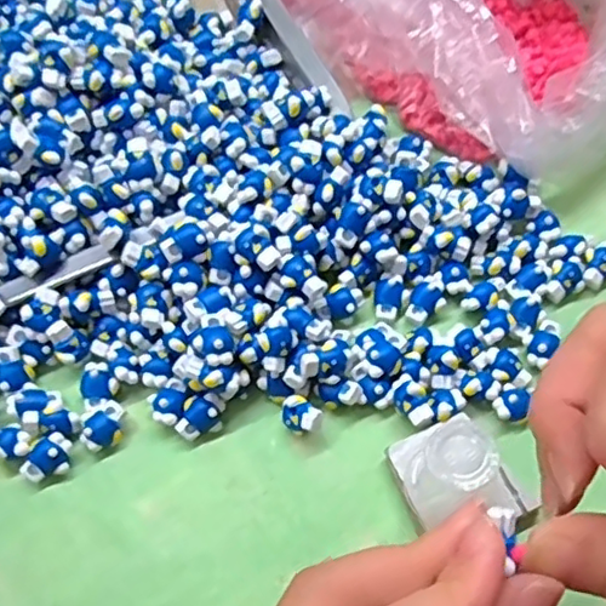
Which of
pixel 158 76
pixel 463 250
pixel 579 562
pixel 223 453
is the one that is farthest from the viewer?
pixel 158 76

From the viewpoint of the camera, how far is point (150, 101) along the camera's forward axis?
1.168ft

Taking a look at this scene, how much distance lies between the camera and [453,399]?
289 mm

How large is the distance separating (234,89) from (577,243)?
17.5 centimetres

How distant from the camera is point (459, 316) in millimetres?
316

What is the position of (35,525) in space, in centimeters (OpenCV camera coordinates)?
(-10.8, 9.2, 28.0)

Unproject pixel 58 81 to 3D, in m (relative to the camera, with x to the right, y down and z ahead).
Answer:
(-0.106, -0.092, 0.346)

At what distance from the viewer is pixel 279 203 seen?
0.33 m

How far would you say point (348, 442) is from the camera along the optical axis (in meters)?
0.29

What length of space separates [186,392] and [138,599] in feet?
0.29

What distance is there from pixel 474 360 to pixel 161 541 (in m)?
0.15

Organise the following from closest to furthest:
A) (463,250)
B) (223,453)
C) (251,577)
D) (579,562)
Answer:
(579,562)
(251,577)
(223,453)
(463,250)

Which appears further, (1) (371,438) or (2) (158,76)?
(2) (158,76)

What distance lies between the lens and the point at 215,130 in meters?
0.34

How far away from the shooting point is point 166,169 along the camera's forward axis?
1.090ft

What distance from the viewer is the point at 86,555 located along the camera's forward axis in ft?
0.89

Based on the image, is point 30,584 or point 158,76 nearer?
point 30,584

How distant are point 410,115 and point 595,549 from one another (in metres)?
0.27

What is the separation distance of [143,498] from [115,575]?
3.3cm

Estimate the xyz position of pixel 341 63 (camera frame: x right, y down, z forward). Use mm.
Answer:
(22, -118, 395)

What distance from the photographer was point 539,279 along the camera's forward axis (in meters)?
0.32

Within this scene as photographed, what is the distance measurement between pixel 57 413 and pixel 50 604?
7.7cm

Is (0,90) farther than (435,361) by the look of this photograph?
Yes
